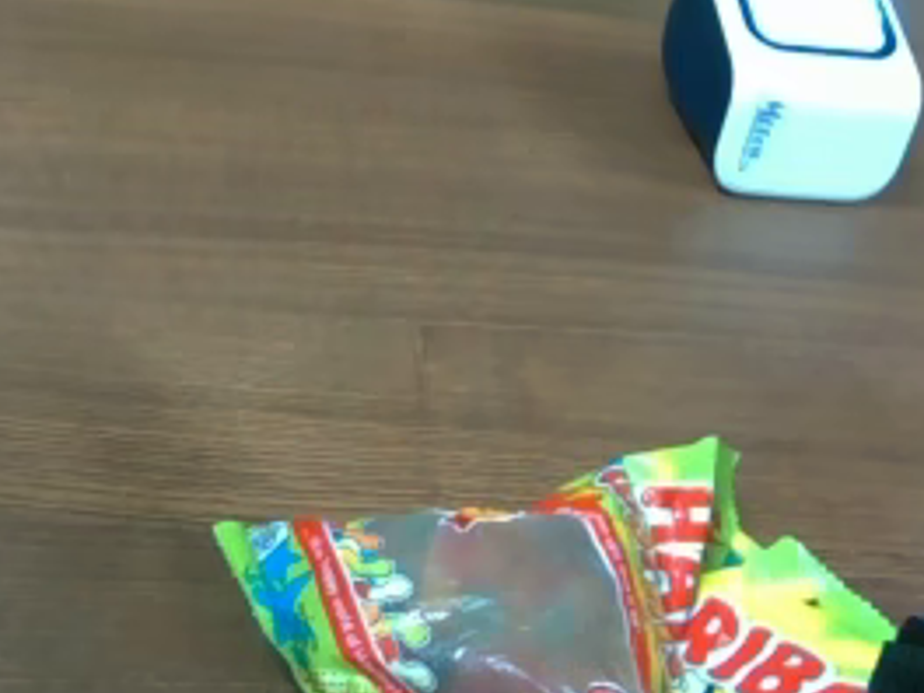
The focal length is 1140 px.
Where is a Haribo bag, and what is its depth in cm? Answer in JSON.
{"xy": [579, 666], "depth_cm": 26.7}
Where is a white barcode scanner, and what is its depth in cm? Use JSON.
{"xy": [796, 89], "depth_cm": 48.1}
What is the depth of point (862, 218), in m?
0.51
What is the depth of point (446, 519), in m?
0.31
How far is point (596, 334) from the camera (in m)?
0.43
